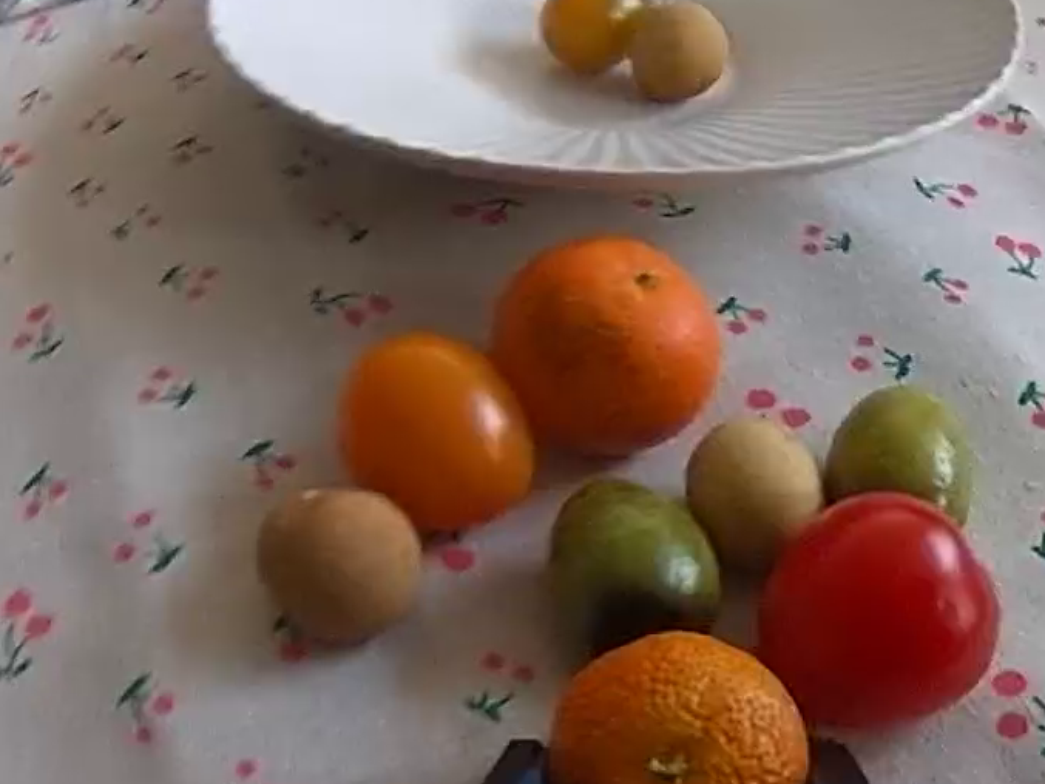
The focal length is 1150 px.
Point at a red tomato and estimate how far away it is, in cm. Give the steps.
Location: (877, 608)
Edges: (809, 523), (947, 707)
Apparent span = sqrt((947 - 809)^2 + (707 - 523)^2) = 230 px
Physical span: about 3.6 cm
Distance = focal length * physical span / apparent span = 1150 * 3.6 / 230 = 18.0 cm
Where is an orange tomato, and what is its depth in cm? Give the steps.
Location: (437, 431)
Edges: (369, 346), (487, 522)
Apparent span = sqrt((487 - 369)^2 + (522 - 346)^2) = 212 px
Physical span: about 3.8 cm
Distance = focal length * physical span / apparent span = 1150 * 3.8 / 212 = 20.6 cm
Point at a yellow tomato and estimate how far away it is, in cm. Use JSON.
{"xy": [591, 19], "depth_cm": 29.5}
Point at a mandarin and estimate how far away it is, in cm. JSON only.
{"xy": [681, 763], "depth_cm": 13.7}
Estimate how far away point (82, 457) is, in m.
0.212
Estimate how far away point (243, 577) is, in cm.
19.8
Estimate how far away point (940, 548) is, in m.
0.177
